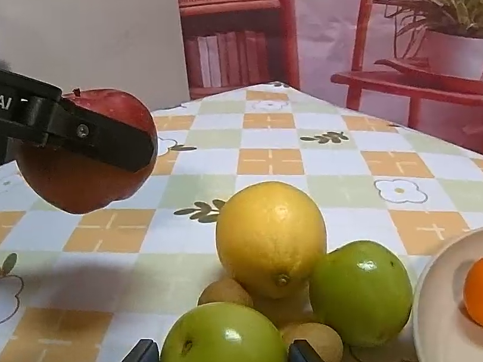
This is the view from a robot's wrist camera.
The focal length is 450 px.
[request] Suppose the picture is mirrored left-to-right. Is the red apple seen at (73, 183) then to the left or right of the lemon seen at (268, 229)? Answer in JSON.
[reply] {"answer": "right"}
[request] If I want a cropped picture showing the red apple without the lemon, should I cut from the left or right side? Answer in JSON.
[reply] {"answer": "right"}
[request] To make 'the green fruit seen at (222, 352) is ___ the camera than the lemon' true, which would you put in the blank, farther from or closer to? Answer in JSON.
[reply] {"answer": "closer to"}
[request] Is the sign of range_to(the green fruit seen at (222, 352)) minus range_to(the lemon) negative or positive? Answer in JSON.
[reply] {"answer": "negative"}
